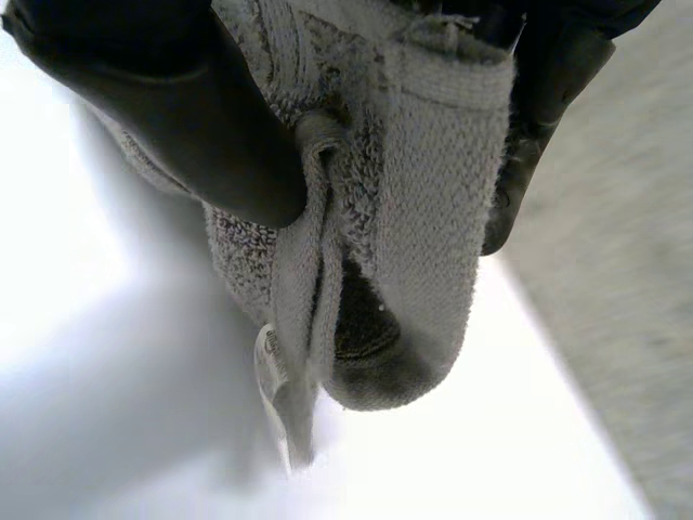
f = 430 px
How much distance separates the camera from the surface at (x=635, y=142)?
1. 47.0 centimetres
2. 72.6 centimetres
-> 1. 47.0 centimetres
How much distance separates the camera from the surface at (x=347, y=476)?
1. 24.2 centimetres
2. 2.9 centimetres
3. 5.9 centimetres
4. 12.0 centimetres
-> 1. 24.2 centimetres
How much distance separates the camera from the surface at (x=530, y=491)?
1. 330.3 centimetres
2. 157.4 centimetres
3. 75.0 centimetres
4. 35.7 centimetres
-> 4. 35.7 centimetres
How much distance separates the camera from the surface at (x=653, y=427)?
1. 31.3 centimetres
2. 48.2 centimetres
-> 2. 48.2 centimetres
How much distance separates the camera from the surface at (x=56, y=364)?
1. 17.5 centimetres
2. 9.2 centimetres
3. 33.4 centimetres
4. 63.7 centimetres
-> 1. 17.5 centimetres
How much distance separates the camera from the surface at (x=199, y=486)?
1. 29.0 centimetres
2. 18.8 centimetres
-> 2. 18.8 centimetres
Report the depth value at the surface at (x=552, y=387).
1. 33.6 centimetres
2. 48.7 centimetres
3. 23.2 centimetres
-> 2. 48.7 centimetres
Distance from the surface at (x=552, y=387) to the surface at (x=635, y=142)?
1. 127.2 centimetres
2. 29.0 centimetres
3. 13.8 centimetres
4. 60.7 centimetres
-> 2. 29.0 centimetres
